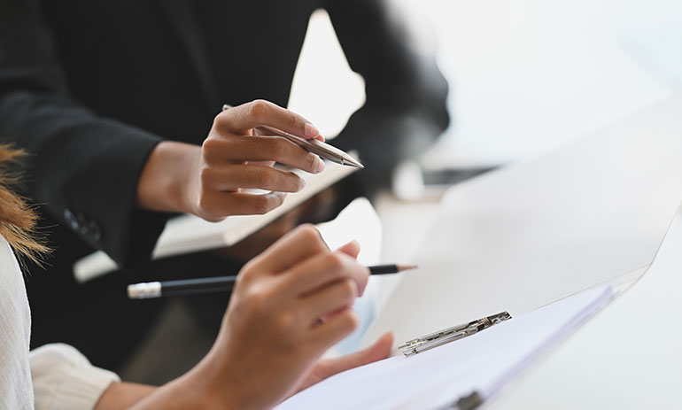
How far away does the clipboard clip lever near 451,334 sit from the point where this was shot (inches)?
Approximately 21.8 inches
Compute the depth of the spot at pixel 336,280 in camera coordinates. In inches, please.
Approximately 21.1 inches
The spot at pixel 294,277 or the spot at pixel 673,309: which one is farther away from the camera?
The spot at pixel 673,309
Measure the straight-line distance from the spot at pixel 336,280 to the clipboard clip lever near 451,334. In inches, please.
Approximately 2.9 inches
